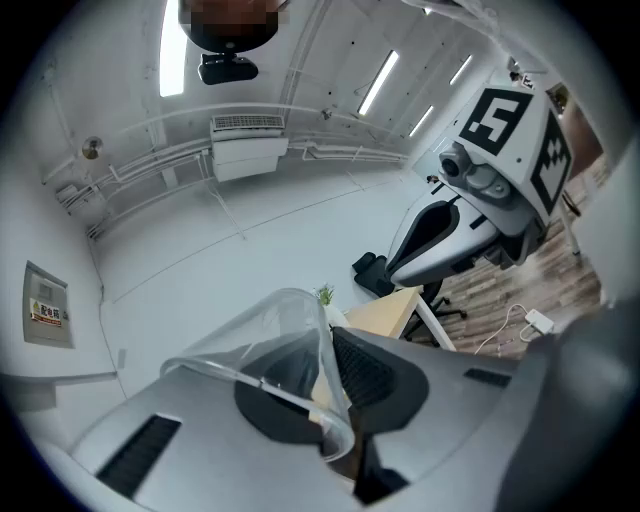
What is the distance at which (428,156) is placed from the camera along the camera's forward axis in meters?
3.806

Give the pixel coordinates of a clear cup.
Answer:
(250, 336)

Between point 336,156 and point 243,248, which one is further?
point 336,156

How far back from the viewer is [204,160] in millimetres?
1313

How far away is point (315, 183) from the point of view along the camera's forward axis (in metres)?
2.321

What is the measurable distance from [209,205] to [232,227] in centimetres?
44.8

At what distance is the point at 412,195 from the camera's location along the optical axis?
3.764 meters

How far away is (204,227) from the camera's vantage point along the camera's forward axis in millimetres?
1366

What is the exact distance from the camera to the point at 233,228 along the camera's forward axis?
4.894 ft

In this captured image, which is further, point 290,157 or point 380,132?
point 380,132

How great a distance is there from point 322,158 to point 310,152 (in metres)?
0.222

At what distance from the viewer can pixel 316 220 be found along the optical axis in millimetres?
1965

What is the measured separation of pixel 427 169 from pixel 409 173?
2.127ft

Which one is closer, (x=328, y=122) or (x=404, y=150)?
(x=328, y=122)

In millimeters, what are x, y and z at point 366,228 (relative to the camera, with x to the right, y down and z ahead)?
(698, -417, 2275)

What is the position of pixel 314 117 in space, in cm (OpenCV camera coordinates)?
(-12.8, -248.0, 215.2)

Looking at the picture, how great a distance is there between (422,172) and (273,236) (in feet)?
17.898

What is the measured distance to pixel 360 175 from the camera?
3027 millimetres
